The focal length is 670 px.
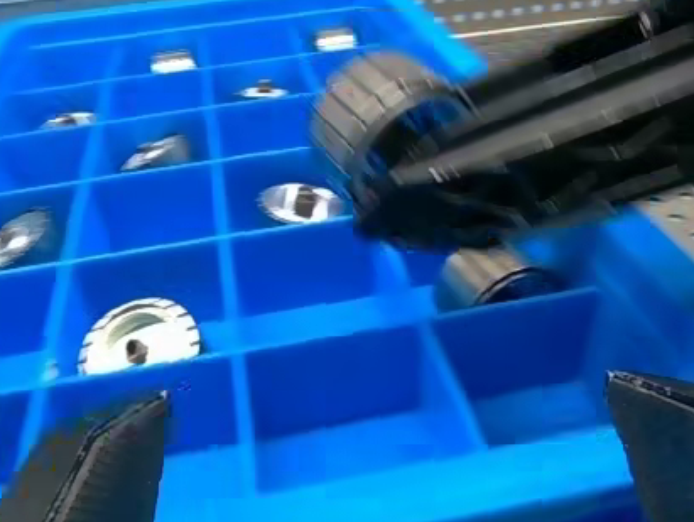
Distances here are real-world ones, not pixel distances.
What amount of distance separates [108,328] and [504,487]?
0.425 ft

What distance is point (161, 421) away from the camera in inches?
3.87

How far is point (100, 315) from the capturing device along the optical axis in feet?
0.700

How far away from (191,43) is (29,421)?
240 millimetres

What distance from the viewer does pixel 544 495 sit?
0.390ft

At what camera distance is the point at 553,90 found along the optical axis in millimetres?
137

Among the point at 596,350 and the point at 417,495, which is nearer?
the point at 417,495

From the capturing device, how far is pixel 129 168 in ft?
0.849

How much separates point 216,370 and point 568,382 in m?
0.108

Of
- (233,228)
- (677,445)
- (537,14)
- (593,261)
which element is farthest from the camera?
(537,14)

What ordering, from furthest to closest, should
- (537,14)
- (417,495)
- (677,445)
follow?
(537,14)
(417,495)
(677,445)

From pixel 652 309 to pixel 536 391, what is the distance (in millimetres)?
48

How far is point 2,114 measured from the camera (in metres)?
0.296

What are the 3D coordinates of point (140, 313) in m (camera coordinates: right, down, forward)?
(-0.063, 0.016, 0.205)

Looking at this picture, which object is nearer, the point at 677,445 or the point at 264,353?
the point at 677,445

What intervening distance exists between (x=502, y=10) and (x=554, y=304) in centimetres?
35.3

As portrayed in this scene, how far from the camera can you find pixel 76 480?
0.070 m

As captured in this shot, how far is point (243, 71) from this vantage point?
0.314m

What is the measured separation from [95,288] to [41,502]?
0.153 meters

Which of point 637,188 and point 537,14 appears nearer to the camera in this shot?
point 637,188

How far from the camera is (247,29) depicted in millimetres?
355

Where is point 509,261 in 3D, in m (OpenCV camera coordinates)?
(0.048, 0.000, 0.200)

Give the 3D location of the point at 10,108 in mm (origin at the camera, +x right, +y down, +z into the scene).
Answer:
(-153, -69, 306)
